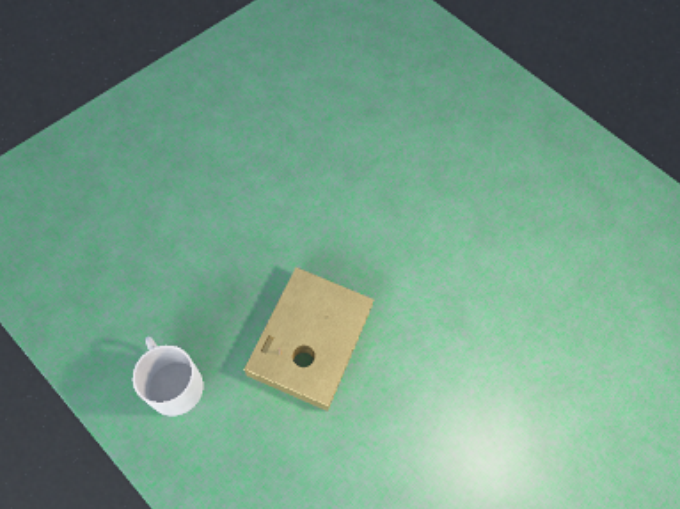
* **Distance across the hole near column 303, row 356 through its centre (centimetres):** 3.9
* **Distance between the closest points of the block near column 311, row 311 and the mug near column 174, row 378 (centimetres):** 7.4
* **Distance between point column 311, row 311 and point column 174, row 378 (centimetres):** 25.8
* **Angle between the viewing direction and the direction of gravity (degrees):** 24
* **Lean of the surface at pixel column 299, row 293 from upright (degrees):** 90
